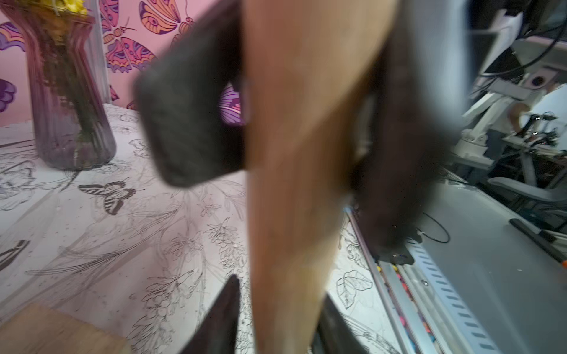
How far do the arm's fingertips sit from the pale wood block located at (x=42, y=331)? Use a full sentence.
The gap from the gripper tips to the pale wood block located at (x=42, y=331) is around 0.174 m.
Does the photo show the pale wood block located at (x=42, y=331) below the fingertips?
Yes.
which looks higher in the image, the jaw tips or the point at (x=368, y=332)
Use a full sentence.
The jaw tips are higher in the image.
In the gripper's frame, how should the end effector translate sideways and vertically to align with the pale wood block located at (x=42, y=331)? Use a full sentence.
To line the gripper up with the pale wood block located at (x=42, y=331) in its own frame, it should move 0.160 m left and 0.066 m down.
